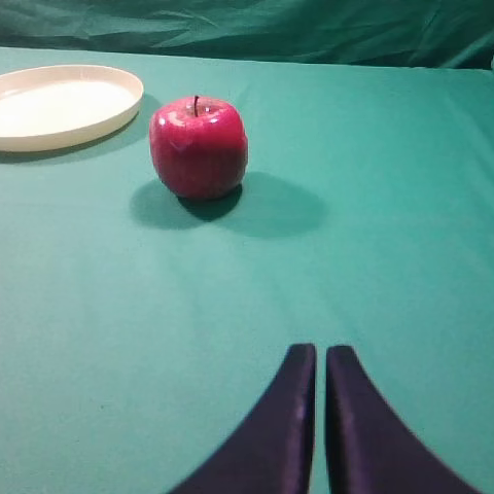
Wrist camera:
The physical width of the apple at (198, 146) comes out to 7 centimeters.
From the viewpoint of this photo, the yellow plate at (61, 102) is 56 centimeters away.
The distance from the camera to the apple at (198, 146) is 37 centimeters.
